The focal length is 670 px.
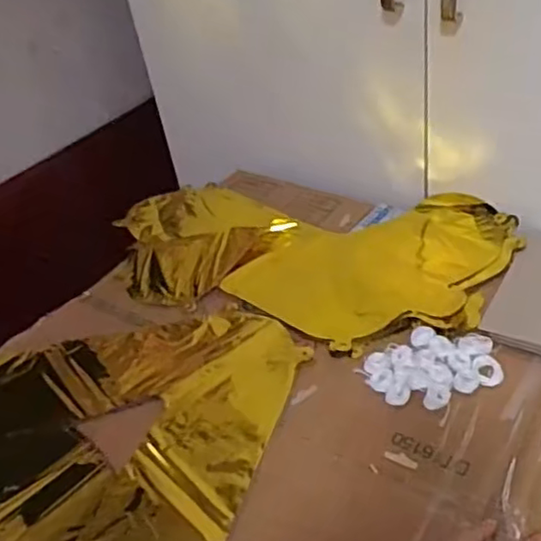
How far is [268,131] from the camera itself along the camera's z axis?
1.079 metres

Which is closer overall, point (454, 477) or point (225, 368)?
point (454, 477)

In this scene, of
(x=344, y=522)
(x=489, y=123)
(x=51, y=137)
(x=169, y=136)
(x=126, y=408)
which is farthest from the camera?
(x=51, y=137)

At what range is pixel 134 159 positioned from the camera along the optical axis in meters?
1.067

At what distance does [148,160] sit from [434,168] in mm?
515

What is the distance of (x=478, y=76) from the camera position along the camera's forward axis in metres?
0.651

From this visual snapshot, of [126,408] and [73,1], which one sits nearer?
[126,408]

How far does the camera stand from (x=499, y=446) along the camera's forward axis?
0.504 m

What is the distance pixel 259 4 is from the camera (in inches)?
38.30

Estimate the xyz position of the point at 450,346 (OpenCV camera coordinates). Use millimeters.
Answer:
(160, 67, 577)

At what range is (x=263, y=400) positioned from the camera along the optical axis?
0.568 m

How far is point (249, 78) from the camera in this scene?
1026 mm

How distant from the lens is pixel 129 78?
49.51 inches

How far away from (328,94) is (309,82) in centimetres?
3.7

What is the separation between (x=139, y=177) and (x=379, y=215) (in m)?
0.468

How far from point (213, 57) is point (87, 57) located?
0.272 m

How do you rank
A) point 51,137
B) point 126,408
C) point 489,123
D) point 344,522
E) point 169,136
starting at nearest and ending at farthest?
point 344,522 < point 126,408 < point 489,123 < point 169,136 < point 51,137

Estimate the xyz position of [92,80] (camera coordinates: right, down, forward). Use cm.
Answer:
(-31.2, -33.8, 119.7)

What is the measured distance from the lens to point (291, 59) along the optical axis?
40.08 inches

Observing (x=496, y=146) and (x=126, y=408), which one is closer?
(x=126, y=408)

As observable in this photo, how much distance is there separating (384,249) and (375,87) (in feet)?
0.595

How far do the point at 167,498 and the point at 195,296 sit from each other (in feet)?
0.766

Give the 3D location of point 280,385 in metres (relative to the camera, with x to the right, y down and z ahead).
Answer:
(0.010, 0.099, 0.578)
